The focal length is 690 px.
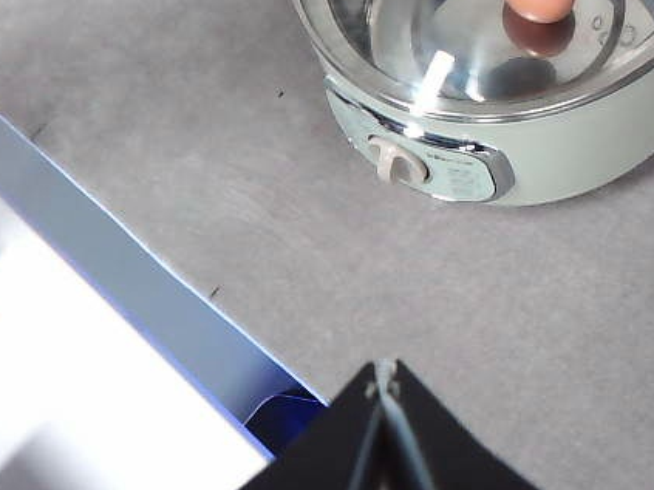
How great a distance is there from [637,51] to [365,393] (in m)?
0.276

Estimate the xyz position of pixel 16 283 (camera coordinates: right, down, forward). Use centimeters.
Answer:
(-24.8, 3.1, 58.4)

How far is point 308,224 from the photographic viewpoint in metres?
0.497

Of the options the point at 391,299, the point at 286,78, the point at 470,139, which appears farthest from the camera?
the point at 286,78

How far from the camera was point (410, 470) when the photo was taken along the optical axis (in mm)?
95

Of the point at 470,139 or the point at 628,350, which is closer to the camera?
the point at 470,139

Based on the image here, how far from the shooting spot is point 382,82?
358mm

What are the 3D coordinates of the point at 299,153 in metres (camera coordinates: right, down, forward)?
(-0.020, -0.067, 0.517)

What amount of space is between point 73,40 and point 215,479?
1.259 feet

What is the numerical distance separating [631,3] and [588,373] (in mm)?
237

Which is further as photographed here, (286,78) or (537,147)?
(286,78)

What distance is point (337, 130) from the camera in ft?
1.684

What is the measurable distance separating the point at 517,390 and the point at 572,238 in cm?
10.3

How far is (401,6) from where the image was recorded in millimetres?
478

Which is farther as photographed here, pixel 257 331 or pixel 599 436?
pixel 257 331

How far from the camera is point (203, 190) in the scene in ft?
1.744

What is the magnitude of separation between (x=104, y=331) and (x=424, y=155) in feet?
1.010

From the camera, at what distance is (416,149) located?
1.210ft

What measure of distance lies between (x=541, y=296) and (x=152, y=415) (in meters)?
0.286

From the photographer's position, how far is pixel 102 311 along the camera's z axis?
0.560m

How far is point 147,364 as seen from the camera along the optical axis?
536mm

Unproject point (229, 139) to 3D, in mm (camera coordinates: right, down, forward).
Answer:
(-74, -80, 539)

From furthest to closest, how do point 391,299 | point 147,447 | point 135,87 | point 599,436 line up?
1. point 135,87
2. point 147,447
3. point 391,299
4. point 599,436
